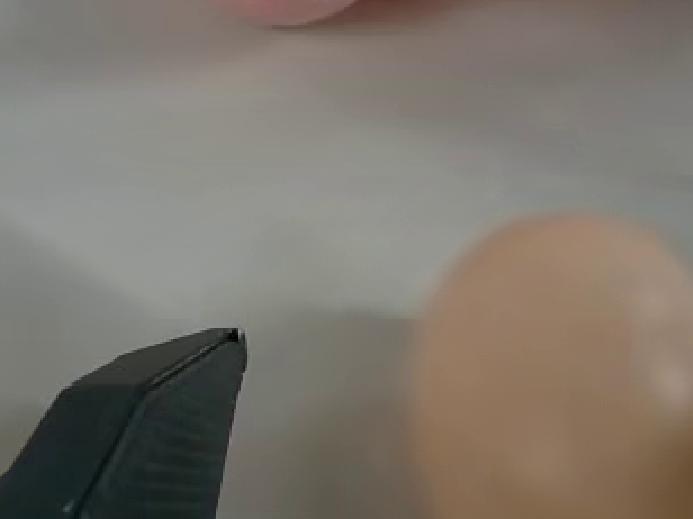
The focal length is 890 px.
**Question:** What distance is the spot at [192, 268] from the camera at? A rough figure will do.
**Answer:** About 132 mm

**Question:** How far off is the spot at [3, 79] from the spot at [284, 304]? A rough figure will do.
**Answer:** About 60 mm

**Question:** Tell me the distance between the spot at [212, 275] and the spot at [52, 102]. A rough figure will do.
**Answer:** About 41 mm

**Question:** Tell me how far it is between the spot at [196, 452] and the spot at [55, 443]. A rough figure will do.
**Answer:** About 18 mm

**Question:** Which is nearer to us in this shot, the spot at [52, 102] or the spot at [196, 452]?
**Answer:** The spot at [196, 452]

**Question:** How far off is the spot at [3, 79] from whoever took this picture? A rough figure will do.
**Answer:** About 148 mm

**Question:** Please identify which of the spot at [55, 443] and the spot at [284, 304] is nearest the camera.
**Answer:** The spot at [55, 443]

